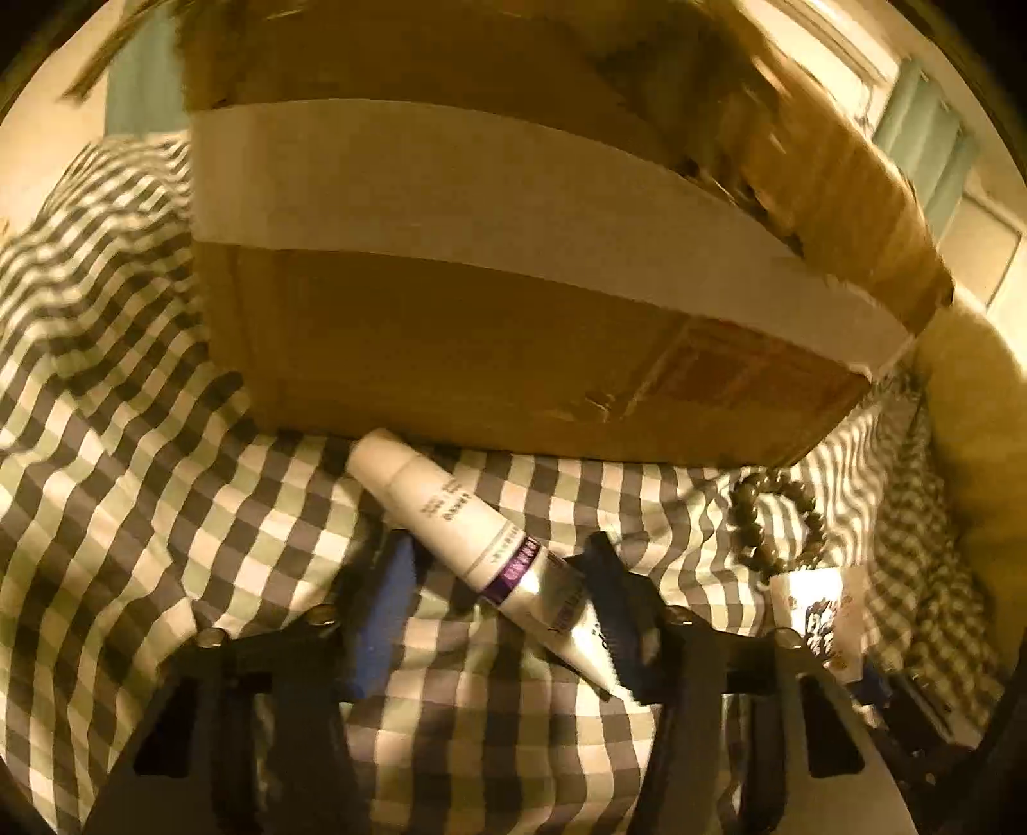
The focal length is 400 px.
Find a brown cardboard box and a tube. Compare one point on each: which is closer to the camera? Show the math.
Brown cardboard box: pixel (450, 236), depth ≈ 6.5 cm
Tube: pixel (508, 566), depth ≈ 10.8 cm
Compare the depths: 6.5 < 10.8
Closer: brown cardboard box
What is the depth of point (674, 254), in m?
0.07
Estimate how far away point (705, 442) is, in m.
0.14
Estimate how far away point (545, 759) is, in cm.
8.1
